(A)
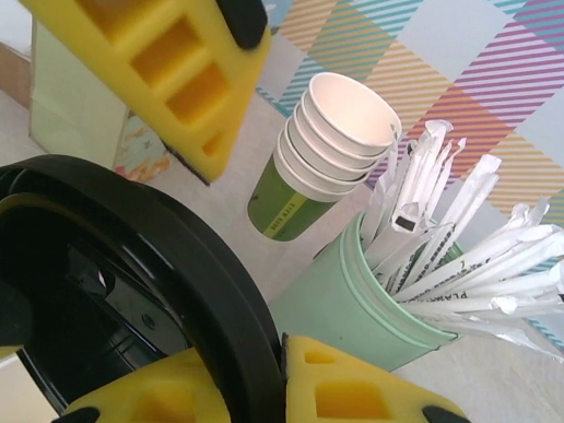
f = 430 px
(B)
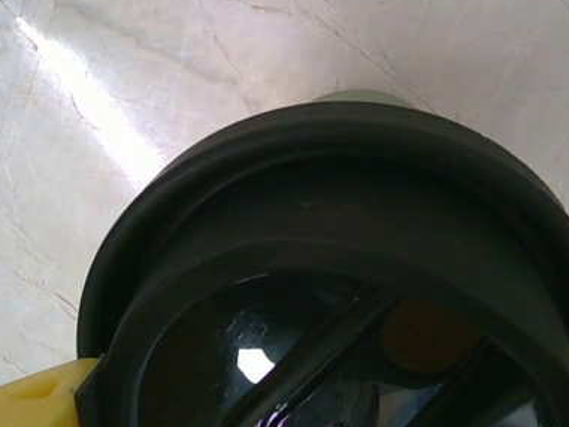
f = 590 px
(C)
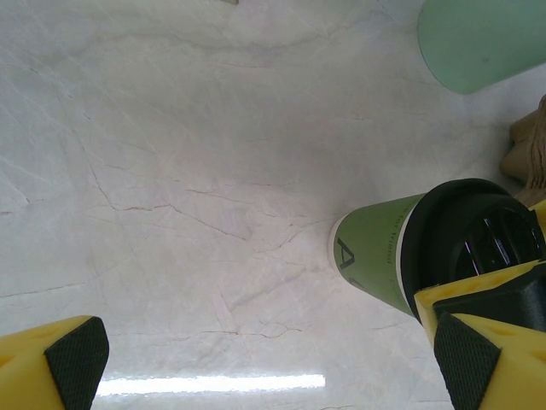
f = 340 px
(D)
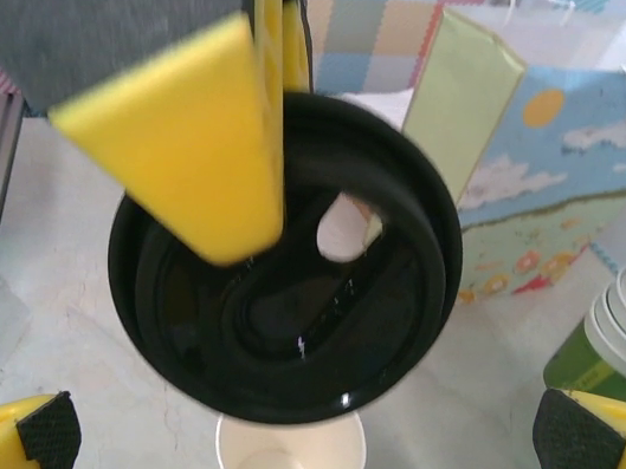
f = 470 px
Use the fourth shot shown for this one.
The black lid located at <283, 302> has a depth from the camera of 103 mm.
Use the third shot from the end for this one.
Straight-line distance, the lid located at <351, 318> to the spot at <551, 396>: 28 mm.
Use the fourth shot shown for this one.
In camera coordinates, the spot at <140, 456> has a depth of 342 mm.
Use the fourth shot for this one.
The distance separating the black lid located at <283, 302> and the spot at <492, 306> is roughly 468 mm.
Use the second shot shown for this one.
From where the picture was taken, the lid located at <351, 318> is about 84 mm away.
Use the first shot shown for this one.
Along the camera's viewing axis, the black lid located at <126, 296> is 112 mm out.
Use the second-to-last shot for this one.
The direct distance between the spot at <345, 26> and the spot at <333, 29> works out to 13 mm.
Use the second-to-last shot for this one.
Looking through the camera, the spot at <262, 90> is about 257 mm away.
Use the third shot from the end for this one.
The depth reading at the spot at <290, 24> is 190 mm.
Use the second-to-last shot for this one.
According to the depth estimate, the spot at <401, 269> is 174 mm from the camera.
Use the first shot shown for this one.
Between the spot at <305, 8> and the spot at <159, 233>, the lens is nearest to the spot at <159, 233>.
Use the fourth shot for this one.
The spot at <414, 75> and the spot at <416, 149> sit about 789 mm from each other.
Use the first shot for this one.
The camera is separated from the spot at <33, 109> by 375 mm.
